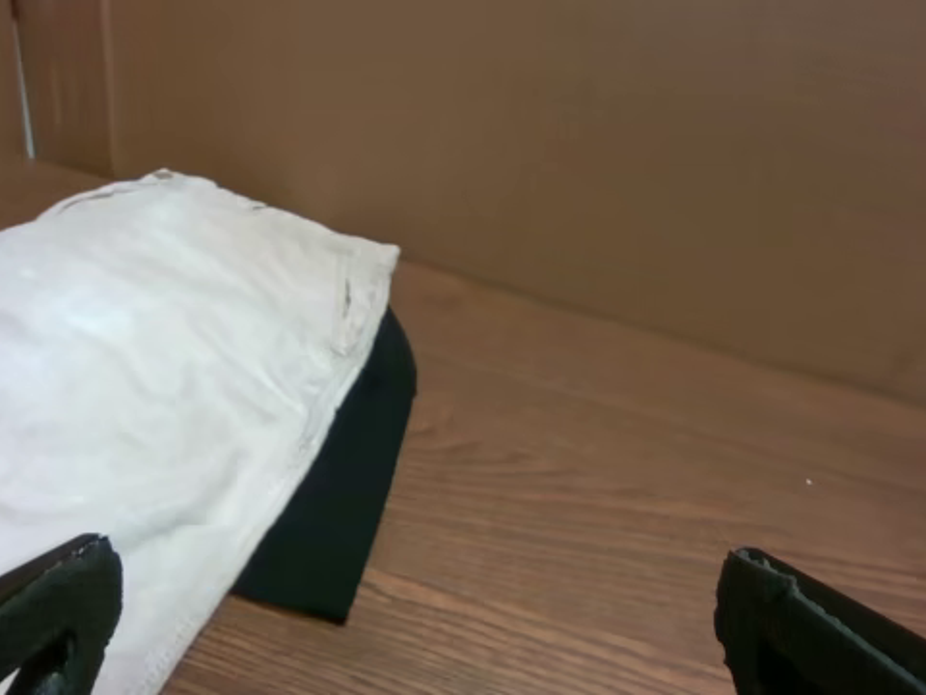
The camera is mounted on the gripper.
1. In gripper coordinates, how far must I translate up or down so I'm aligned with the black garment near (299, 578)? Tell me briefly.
You'd move 5.7 inches down.
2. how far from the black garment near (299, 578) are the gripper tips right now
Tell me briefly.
8.2 inches away.
